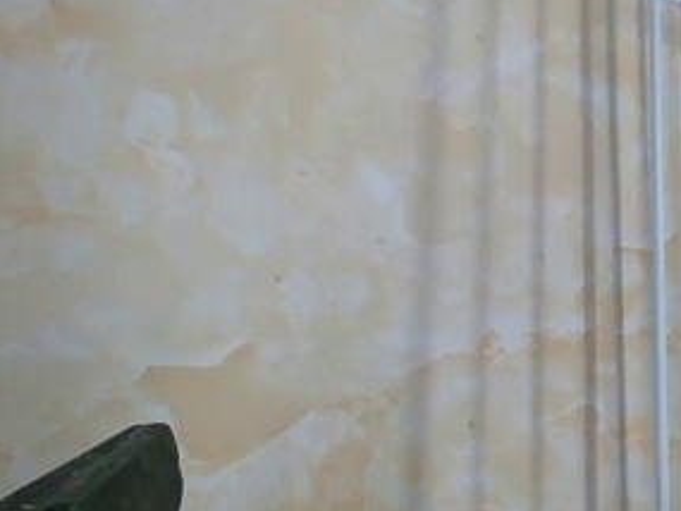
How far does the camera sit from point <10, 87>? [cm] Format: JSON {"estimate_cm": 27.5}
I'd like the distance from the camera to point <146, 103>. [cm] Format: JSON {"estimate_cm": 28.5}
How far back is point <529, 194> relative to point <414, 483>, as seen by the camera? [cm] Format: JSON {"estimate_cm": 4.3}
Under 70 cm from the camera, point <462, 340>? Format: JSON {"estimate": true}
